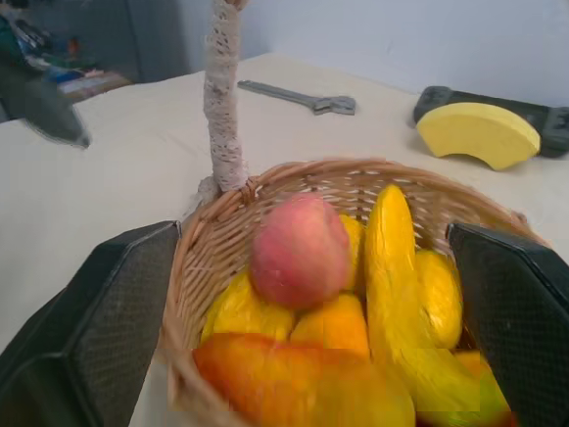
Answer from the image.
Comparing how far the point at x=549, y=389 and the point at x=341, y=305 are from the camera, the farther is the point at x=341, y=305.
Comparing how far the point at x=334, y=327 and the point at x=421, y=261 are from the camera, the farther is the point at x=421, y=261.
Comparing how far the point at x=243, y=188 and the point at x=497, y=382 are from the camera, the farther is the point at x=243, y=188.
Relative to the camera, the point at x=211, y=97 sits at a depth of 7.6 inches.
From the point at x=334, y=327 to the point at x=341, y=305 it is 0.6 inches.
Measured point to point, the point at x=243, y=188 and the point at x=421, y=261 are 4.7 inches apart.
